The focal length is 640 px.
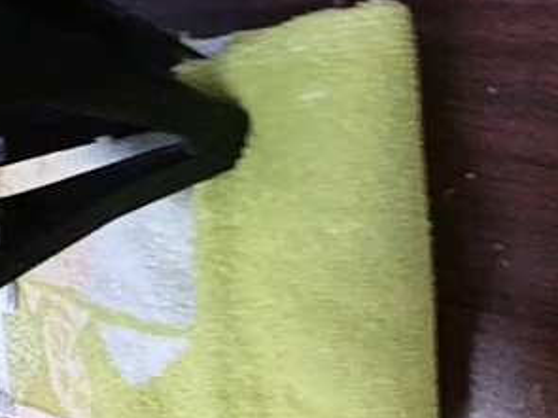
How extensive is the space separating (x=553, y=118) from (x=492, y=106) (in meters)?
0.014

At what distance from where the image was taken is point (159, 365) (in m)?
0.167

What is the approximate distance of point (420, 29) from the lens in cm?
14.0

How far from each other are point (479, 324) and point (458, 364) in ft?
0.035

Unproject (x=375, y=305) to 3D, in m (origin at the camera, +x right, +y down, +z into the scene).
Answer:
(0.020, 0.020, 0.131)

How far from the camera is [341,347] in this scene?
135 mm

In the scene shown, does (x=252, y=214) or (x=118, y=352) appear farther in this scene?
(x=118, y=352)

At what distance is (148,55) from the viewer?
153 millimetres

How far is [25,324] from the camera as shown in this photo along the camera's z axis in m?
0.212

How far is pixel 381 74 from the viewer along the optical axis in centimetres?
12.6

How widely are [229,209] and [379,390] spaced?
5.4 cm

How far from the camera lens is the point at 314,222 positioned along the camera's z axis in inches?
5.38

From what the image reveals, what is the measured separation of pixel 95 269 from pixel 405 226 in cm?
9.4

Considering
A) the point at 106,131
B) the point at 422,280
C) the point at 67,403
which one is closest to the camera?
the point at 422,280

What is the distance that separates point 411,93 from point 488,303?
49 mm

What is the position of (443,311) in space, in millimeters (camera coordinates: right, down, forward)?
(37, 24, 141)

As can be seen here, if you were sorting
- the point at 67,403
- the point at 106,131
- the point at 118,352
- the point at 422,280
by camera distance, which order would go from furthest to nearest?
1. the point at 67,403
2. the point at 118,352
3. the point at 106,131
4. the point at 422,280

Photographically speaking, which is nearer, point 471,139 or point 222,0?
point 471,139

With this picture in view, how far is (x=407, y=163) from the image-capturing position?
129 millimetres

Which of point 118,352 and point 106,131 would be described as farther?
point 118,352

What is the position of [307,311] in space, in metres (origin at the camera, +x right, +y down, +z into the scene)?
(0.006, 0.022, 0.139)

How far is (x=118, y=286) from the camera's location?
17.3cm

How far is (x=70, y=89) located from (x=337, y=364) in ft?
0.256
